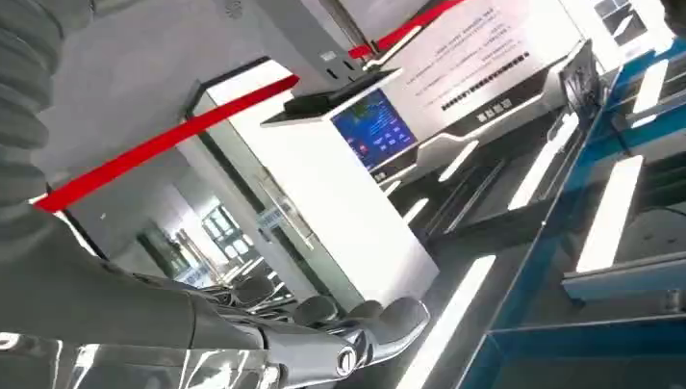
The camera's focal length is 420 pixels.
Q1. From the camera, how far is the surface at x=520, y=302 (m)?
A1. 2.604 m.

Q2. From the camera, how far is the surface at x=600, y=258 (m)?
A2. 2.602 m.

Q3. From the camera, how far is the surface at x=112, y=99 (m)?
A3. 2.554 m.

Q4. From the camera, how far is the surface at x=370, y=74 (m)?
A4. 1.542 m.

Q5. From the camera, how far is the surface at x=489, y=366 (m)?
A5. 2.350 m.

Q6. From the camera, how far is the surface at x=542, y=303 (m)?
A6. 2.670 m.

